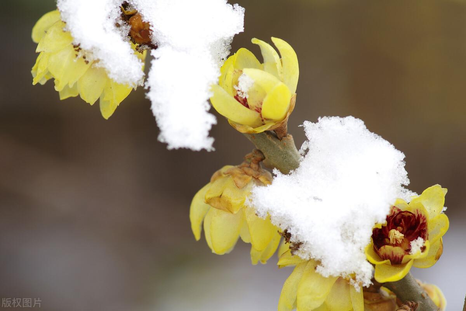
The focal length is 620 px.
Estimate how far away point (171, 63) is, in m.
0.119
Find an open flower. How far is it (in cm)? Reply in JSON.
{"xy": [233, 211], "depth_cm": 13.2}
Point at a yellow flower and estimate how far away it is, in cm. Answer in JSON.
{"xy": [73, 67], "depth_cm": 12.9}
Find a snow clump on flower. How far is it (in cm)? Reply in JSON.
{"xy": [336, 194], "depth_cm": 12.1}
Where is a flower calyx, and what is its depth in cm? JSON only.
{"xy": [237, 183], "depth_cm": 13.5}
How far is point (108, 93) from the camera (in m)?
0.133
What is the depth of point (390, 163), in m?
0.122
